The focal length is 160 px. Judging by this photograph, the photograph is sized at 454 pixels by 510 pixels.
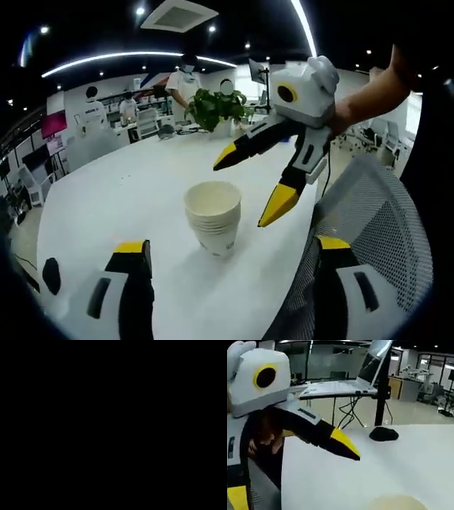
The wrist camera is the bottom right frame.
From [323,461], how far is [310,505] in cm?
15.0

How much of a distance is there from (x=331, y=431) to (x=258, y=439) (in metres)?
0.11

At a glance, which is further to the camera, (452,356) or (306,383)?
(452,356)

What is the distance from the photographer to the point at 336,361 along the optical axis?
6.25m

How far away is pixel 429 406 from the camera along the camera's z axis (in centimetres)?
473.0

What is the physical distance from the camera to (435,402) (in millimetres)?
4637

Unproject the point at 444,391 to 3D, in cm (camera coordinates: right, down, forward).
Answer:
(337.5, -132.8, 444.4)

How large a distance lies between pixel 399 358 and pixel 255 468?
251.46 inches

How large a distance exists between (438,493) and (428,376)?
18.218 ft

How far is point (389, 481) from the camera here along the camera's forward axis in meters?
0.33

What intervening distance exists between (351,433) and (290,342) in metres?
7.00

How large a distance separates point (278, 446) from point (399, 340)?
6529 millimetres

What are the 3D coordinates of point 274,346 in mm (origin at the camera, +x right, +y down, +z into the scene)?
(-3124, -3568, 6008)

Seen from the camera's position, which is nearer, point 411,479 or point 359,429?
point 411,479

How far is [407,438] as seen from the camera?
1.804 feet

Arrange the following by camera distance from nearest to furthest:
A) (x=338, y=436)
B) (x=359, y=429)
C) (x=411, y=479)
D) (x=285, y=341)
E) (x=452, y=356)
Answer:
(x=338, y=436) < (x=411, y=479) < (x=359, y=429) < (x=452, y=356) < (x=285, y=341)

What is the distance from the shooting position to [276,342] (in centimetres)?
597.0

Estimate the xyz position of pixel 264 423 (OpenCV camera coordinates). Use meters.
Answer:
(-0.109, -0.007, 0.205)

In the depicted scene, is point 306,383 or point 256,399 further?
point 306,383

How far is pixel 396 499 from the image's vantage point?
0.14 meters

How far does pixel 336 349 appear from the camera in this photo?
611.4 centimetres

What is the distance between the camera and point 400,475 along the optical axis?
0.35 meters

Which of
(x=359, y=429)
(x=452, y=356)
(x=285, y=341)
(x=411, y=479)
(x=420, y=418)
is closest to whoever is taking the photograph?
(x=411, y=479)
